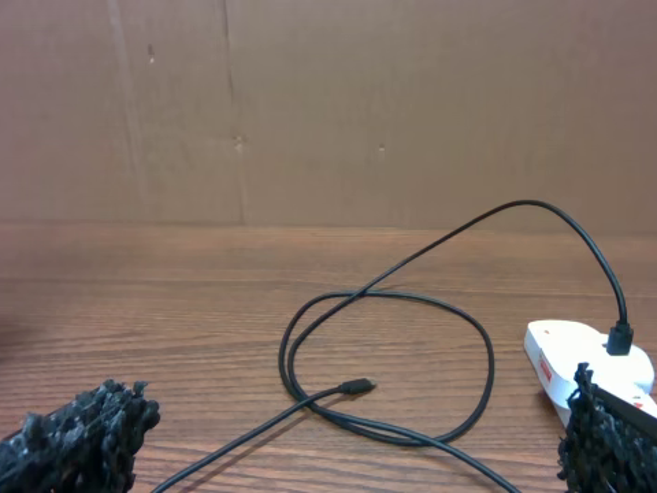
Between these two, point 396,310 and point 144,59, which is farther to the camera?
point 144,59

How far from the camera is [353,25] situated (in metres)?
0.53

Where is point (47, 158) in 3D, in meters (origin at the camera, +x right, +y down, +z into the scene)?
(-0.391, -0.124, 0.644)

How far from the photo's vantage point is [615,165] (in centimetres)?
56.8

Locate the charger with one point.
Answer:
[591, 359]

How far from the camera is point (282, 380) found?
0.36 meters

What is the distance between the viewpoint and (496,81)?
54.2cm

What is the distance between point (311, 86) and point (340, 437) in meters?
0.42

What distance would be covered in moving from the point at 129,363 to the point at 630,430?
1.281 feet

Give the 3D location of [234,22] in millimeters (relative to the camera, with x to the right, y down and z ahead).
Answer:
(-113, -272, 545)

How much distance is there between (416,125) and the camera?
57.5 centimetres

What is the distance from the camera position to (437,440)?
29.8 centimetres

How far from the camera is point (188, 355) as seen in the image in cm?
39.6

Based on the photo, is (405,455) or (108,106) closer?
(405,455)

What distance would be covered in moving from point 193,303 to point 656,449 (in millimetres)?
446

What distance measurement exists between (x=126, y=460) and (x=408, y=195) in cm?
55.7

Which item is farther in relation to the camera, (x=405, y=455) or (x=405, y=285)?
(x=405, y=285)

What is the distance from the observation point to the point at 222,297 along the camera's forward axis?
0.48 meters
